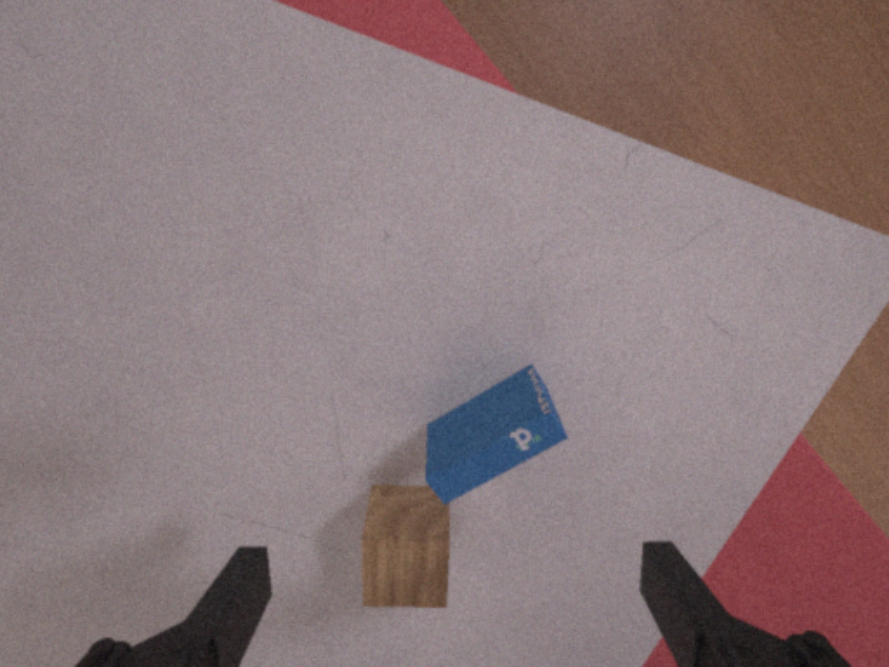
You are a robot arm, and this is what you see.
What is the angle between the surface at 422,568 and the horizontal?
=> 0 degrees
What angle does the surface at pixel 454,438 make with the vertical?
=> 0 degrees
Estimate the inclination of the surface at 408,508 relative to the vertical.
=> 0 degrees
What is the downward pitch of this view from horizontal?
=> 69 degrees
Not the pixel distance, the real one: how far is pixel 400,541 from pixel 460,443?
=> 4.7 centimeters
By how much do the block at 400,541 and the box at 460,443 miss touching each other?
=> 2.2 centimeters
